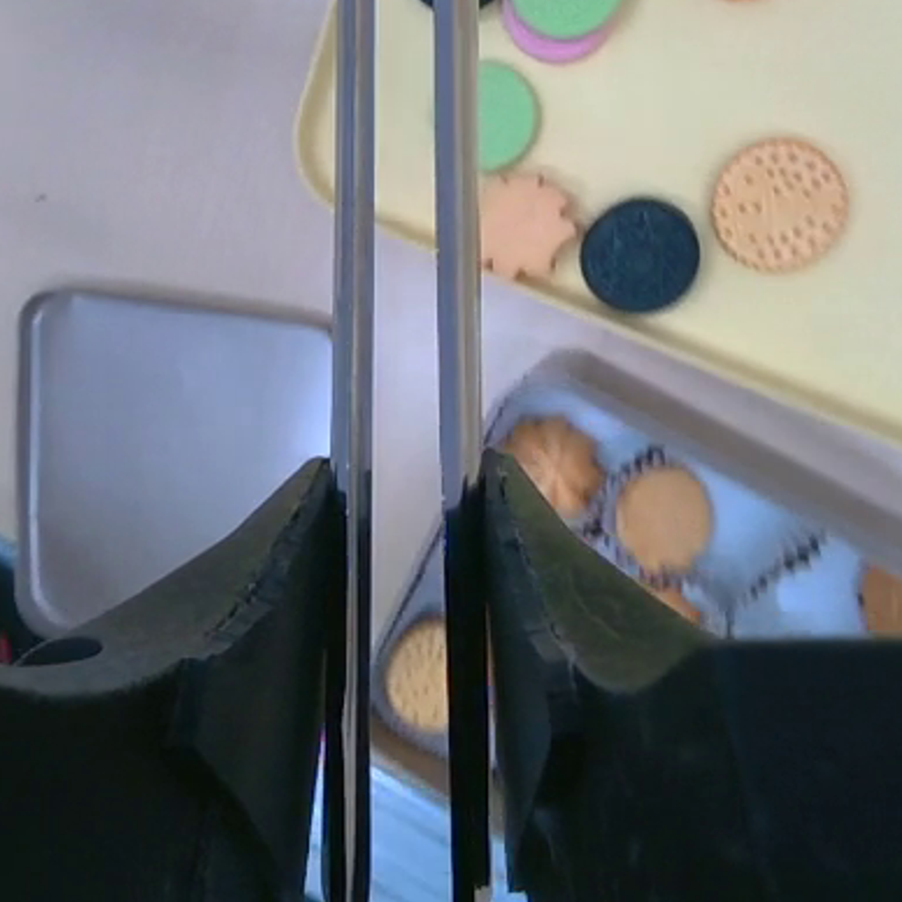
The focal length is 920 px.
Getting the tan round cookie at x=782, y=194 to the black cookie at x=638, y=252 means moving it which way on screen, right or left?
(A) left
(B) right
(A)
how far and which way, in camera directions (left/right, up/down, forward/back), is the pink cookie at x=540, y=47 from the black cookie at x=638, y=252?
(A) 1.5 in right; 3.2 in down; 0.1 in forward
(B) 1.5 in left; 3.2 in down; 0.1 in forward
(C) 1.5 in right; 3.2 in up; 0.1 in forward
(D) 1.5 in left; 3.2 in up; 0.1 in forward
(D)
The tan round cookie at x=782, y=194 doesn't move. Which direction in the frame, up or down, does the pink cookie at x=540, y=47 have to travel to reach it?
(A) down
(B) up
(A)
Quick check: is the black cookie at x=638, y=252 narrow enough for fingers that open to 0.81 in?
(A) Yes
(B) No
(B)
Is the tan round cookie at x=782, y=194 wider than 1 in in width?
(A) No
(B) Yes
(B)
